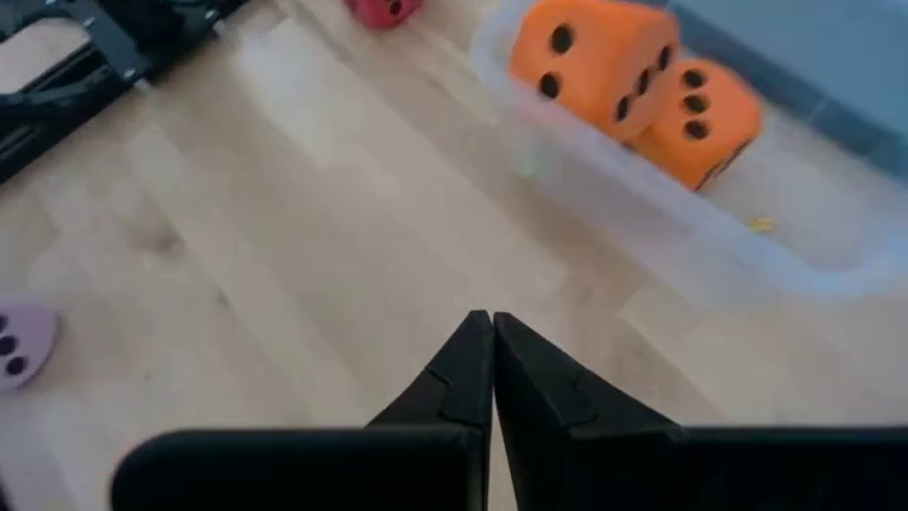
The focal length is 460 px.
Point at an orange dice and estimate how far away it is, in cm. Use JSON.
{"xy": [593, 51], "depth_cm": 27.0}
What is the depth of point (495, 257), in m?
0.394
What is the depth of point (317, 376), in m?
0.379
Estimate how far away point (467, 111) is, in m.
0.446
